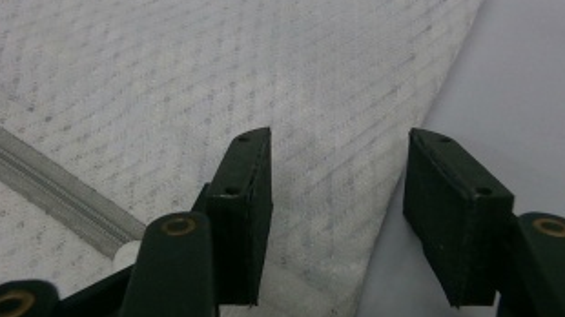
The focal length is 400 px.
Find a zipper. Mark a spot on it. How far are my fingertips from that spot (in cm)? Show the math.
Where the fingertips would meet: at (336, 157), depth: about 11.2 cm
Zipper: at (11, 157), depth: about 12.6 cm
Forward = object depth - fingertip depth = 12.6 - 11.2 = 1.4 cm
Right of the fingertips: about -10.3 cm
Down from the fingertips: about 0.1 cm
Straight-line distance = sqrt(forward^2 + right^2 + down^2) = sqrt(1.4^2 + (-10.3)^2 + 0.1^2) = 10.4 cm
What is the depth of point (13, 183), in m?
0.12
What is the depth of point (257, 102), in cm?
12.7
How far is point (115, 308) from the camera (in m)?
0.06
